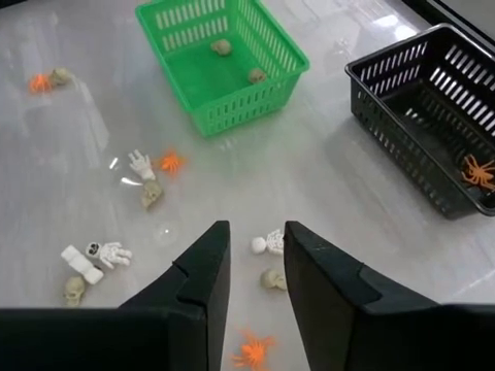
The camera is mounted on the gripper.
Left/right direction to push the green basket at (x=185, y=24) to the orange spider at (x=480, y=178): right.
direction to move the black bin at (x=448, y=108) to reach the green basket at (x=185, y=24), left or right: left
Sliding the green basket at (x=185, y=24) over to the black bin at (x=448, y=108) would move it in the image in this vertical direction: down.
